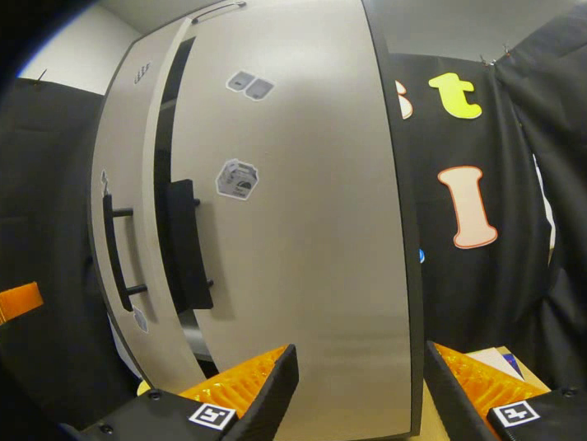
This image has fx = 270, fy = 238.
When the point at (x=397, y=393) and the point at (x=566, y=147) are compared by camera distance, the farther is the point at (x=566, y=147).
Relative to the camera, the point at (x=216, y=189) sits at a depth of 0.273 m.
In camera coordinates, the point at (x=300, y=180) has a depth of 0.267 m.
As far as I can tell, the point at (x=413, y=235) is 0.256 m from the camera.
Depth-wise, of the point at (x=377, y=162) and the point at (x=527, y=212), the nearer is the point at (x=377, y=162).
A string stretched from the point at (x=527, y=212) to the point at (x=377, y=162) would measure 0.794 m.
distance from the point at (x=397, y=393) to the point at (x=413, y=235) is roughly 0.256 m
